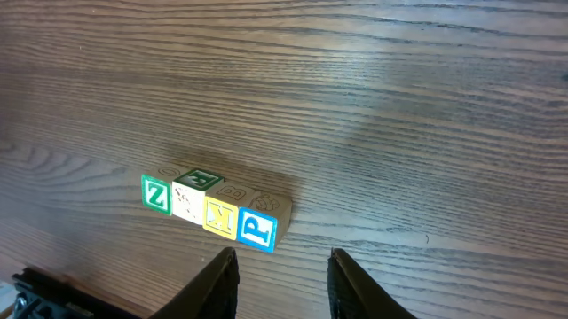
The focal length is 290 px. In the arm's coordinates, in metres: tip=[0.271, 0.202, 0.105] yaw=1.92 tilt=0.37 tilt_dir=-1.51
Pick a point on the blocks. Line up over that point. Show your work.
Blocks: pixel (209, 209)
Where the gripper would land: (341, 159)
Offset right in the picture ≈ -0.090 m
Offset up in the picture ≈ -0.042 m
Picture right, in the arm's axes = (cos(yaw), sin(yaw)) = (cos(1.92), sin(1.92)) = (-0.342, 0.940)
Picture up, in the arm's axes = (-sin(yaw), cos(yaw)) = (-0.940, -0.342)
Move = offset right * picture right + offset up * picture up = -0.090 * (-0.342, 0.940) + (-0.042) * (-0.940, -0.342) = (0.070, -0.070) m
New position = tip + move = (0.271, 0.202) + (0.070, -0.070) = (0.341, 0.132) m
Distance to move = sqrt(0.070^2 + (-0.070)^2) = 0.099 m
Lined up already (within 0.02 m)? 0.099 >= 0.02, so no
